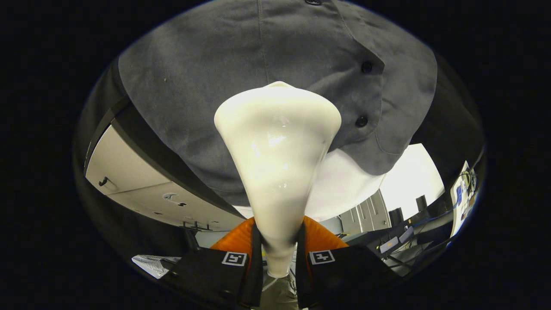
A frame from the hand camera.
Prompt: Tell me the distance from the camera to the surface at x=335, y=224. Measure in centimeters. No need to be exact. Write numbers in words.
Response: one hundred one centimetres

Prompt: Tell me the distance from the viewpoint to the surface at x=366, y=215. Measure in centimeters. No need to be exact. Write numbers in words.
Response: fifty-eight centimetres

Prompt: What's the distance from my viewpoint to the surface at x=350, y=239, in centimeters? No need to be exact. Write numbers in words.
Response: eighty-five centimetres

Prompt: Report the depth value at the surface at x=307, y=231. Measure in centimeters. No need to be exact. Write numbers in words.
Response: eleven centimetres

